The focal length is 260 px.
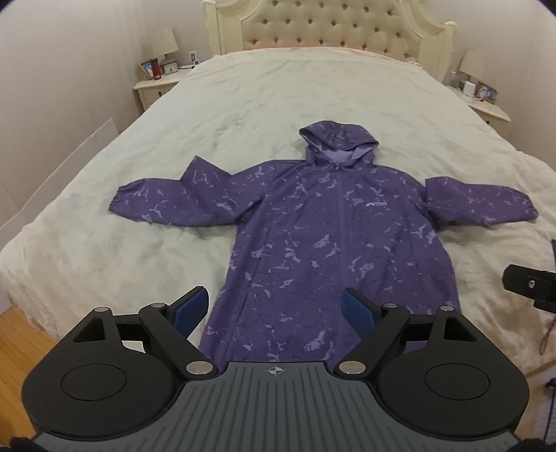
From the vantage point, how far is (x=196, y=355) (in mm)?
69

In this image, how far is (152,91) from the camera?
4.753 ft

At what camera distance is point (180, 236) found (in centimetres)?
50.5

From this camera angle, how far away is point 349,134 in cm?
72.2

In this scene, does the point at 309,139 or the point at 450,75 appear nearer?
the point at 309,139

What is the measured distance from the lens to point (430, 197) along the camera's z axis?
0.537 metres

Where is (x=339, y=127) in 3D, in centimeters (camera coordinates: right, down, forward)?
(19.9, -35.1, 76.8)

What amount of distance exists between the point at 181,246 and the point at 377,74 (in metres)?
1.340

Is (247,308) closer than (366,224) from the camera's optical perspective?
Yes

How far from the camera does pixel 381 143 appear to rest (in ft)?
2.355

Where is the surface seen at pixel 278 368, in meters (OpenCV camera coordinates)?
(0.000, 0.035, 0.064)

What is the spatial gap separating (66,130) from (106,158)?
81.1 centimetres

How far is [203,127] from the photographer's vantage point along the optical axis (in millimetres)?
777

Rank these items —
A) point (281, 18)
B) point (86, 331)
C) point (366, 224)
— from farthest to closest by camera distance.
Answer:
1. point (281, 18)
2. point (366, 224)
3. point (86, 331)

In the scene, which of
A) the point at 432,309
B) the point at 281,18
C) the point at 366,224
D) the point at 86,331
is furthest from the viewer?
the point at 281,18

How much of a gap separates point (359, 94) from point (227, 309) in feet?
3.404

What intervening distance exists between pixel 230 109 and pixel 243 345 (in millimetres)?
820

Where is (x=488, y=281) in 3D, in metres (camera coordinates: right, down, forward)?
(0.439, 0.093, 0.404)

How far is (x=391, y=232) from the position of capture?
0.483 m

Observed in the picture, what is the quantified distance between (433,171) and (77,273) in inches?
35.29

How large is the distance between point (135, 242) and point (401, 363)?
53.0cm

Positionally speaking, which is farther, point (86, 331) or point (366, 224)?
point (366, 224)

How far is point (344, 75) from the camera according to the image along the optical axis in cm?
113.0
